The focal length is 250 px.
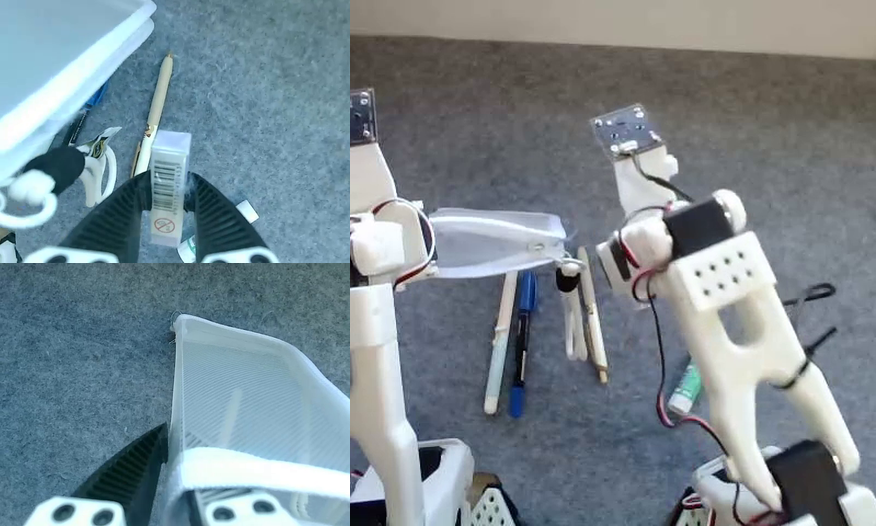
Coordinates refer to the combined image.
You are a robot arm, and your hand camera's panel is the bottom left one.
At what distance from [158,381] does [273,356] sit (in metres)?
0.128

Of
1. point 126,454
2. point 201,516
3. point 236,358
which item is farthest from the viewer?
point 236,358

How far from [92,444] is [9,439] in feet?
0.284

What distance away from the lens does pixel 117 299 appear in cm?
27.8

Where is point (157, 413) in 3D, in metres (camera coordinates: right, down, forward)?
(-0.020, 0.022, 0.268)

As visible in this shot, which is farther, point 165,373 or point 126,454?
point 165,373

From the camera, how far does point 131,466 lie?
98 millimetres

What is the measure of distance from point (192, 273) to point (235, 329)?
0.083 m

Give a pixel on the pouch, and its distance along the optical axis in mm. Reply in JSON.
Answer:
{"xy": [246, 394], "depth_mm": 243}

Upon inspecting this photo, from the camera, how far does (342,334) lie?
28.7 cm

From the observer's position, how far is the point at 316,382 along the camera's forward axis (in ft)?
0.867

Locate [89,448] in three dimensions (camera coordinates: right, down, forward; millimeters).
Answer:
(-92, 57, 262)

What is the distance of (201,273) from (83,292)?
0.134 metres

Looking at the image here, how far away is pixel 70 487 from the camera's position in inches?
10.15

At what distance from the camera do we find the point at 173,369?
27.4 cm

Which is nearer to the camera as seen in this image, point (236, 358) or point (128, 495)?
point (128, 495)

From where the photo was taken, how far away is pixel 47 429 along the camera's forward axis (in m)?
0.262

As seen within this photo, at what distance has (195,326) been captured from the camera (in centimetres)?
26.5
